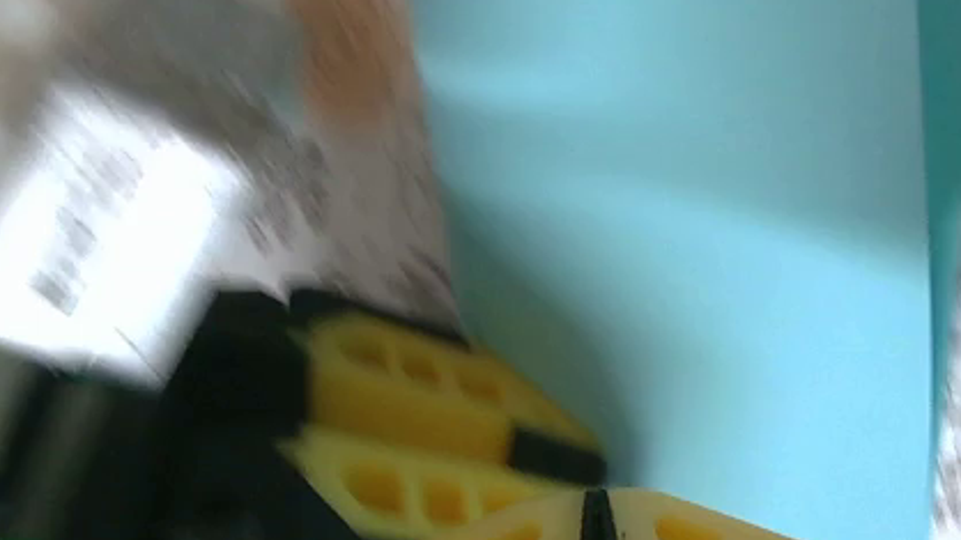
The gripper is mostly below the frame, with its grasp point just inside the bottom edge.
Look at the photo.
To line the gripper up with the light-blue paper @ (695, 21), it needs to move 0.017 m to the right.
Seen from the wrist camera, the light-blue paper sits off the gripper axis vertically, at 0.035 m up.
